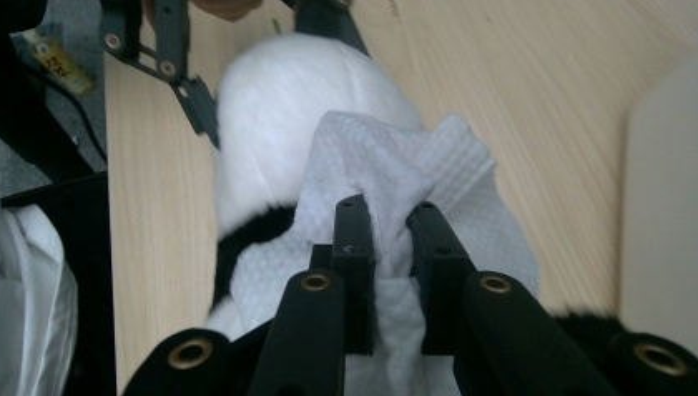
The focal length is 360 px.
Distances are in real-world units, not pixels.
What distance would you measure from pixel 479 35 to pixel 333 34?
8.20 inches

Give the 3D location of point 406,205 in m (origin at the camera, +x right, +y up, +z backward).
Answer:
(0.016, -0.002, -0.100)

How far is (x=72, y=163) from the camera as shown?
1.616 ft

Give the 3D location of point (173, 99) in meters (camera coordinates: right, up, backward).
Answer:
(-0.145, 0.082, -0.295)

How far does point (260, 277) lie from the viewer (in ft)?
0.32

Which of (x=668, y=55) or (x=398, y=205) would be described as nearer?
(x=398, y=205)

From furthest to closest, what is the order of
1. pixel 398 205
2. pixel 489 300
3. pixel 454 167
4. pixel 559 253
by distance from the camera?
1. pixel 559 253
2. pixel 454 167
3. pixel 398 205
4. pixel 489 300

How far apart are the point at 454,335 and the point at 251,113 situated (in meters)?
0.12

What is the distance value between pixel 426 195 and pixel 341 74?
0.08 meters

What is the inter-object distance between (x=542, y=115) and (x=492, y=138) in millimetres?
50

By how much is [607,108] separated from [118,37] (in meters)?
0.34

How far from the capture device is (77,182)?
1.575ft

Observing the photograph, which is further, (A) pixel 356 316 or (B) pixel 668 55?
(B) pixel 668 55

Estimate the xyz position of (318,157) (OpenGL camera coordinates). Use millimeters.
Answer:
(-11, 14, -124)

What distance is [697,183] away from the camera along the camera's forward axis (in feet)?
0.64

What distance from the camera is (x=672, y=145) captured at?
8.76 inches

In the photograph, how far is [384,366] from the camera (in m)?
0.08

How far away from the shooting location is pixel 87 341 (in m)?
0.32

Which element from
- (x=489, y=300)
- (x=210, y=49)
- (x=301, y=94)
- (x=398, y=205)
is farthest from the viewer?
(x=210, y=49)

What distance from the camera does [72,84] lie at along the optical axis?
41.06 inches

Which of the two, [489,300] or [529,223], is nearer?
[489,300]

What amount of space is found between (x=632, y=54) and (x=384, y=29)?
8.66 inches

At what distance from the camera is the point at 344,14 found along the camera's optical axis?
0.575 ft
